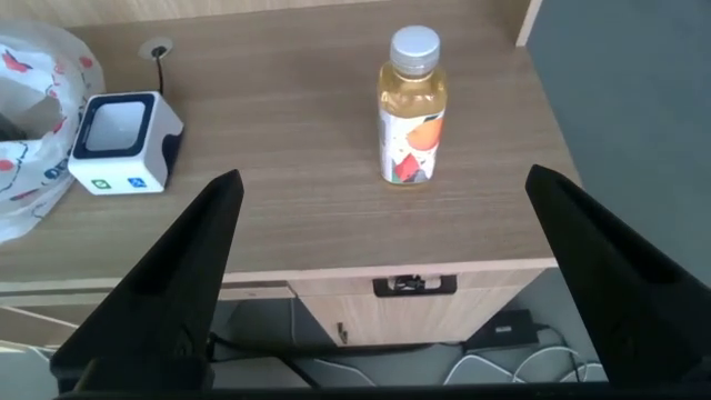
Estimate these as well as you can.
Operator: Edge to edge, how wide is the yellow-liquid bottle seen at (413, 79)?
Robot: Roughly 6 cm.
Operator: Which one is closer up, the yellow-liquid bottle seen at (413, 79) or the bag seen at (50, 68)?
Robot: The yellow-liquid bottle.
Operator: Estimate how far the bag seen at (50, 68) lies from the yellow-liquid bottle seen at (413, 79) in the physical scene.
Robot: Roughly 45 cm.
